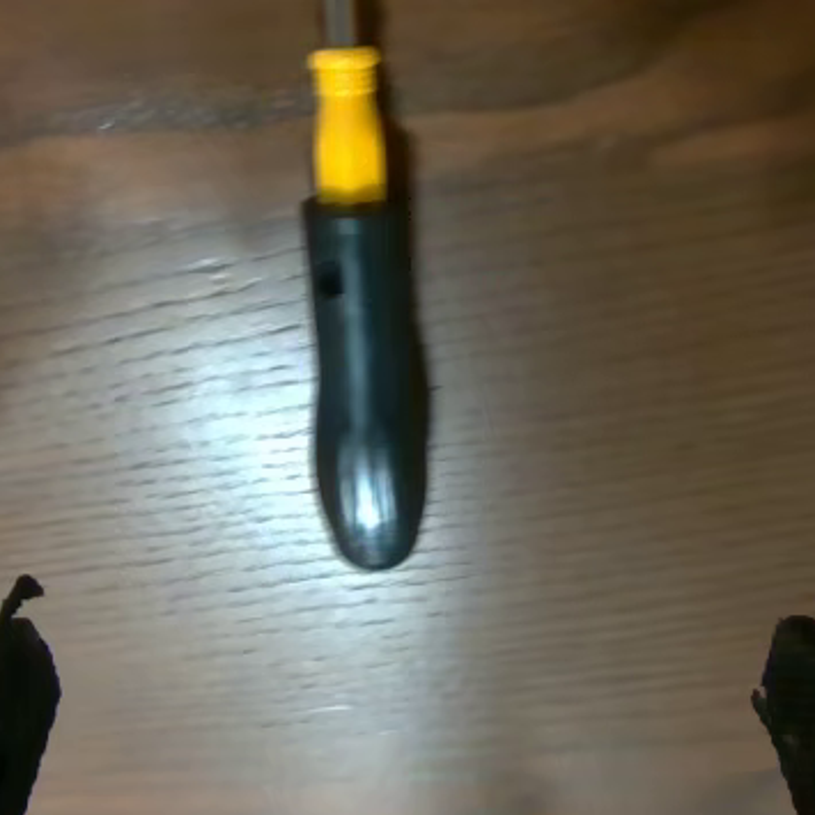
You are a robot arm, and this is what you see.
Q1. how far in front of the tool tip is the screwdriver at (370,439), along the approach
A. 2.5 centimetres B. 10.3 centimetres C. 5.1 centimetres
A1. C

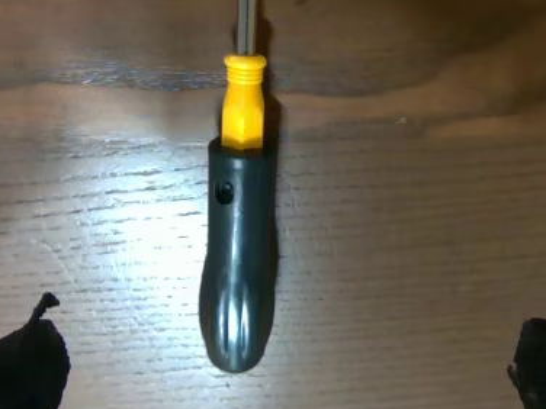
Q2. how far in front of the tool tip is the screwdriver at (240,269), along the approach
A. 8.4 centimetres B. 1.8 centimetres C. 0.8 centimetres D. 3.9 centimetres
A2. D

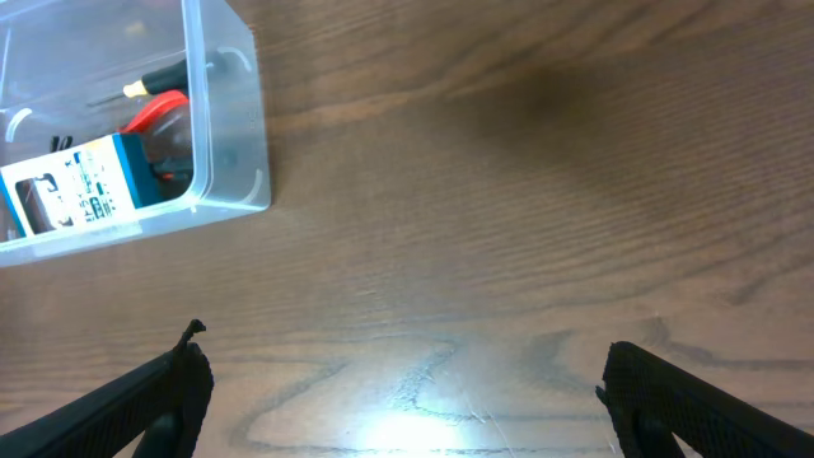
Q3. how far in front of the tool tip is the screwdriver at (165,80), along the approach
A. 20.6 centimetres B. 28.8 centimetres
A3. B

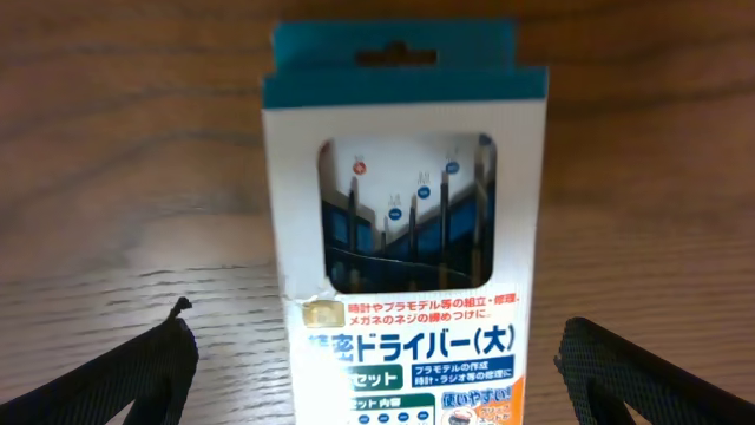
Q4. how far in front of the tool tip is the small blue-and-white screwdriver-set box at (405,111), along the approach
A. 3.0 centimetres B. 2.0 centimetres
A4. A

